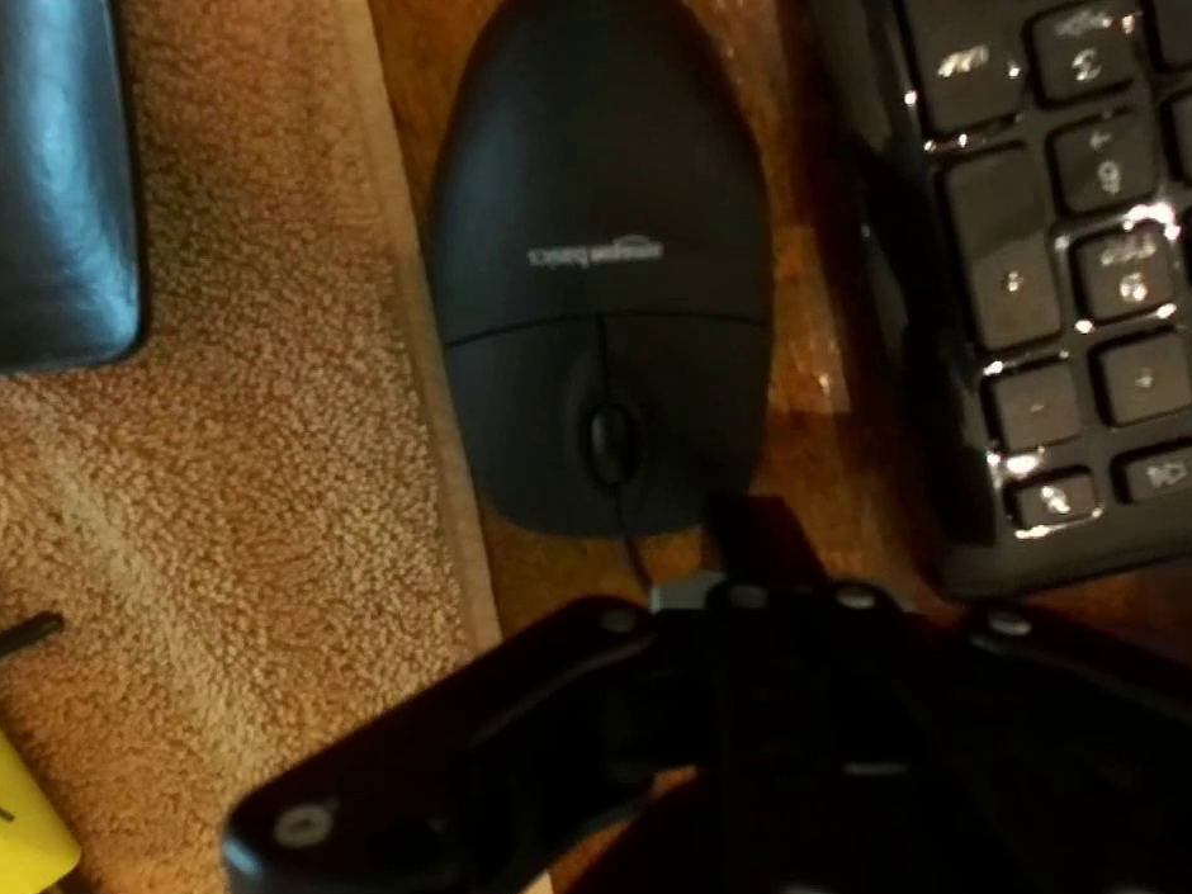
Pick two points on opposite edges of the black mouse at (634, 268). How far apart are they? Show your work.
True size ≈ 6.1 cm
Opposite edges: (429, 268), (771, 268)
Size in the image = 771 - 429 = 342 px
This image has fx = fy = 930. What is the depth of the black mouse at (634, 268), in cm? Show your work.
Depth = focal length · true size / size in the image = 930 · 6.1 / 342 = 16.6 cm
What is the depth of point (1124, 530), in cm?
16.9
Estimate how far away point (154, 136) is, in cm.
17.8
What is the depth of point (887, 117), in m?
0.160
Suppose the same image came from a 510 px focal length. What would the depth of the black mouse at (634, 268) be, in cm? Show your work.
Depth = focal length · true size / size in the image = 510 · 6.1 / 342 = 9.1 cm
